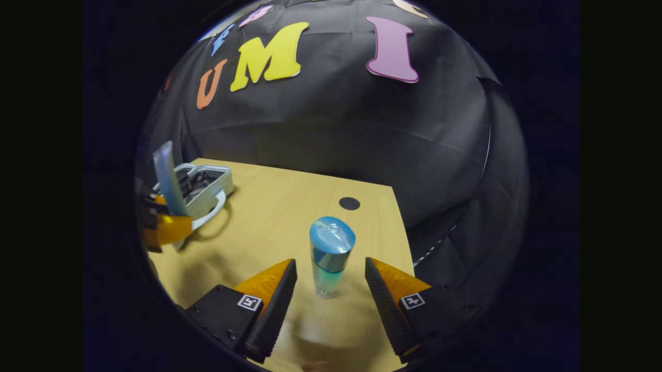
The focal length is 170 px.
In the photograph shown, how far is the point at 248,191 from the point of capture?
0.494 m

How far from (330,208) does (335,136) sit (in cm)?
28.9

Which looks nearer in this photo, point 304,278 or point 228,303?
point 228,303

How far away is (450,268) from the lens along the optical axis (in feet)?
1.946

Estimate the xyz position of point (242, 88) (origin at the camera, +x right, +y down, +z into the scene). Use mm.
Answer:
(-353, -514, 467)

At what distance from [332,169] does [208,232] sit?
484 millimetres

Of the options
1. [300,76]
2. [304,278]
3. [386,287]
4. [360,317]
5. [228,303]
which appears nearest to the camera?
[228,303]

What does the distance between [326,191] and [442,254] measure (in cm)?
69.0

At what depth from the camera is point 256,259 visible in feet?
0.975

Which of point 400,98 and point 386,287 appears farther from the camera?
point 400,98

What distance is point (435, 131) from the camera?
46.0 centimetres

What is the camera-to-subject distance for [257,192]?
49.6 cm

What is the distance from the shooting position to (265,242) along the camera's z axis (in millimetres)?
336

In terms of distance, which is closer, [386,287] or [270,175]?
[386,287]

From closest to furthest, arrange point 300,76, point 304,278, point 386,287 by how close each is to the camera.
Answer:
point 386,287 < point 304,278 < point 300,76

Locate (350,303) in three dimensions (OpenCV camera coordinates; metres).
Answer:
(0.034, 0.194, 0.237)

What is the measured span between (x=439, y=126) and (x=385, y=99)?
0.709 feet

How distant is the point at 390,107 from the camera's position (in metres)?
0.447

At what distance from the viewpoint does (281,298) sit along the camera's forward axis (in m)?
0.092

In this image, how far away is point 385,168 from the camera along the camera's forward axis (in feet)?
1.913

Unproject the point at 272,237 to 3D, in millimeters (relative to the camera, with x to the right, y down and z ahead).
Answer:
(-127, 90, 352)

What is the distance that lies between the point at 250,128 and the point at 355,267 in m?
0.667

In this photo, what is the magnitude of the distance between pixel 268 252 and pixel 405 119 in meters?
0.583
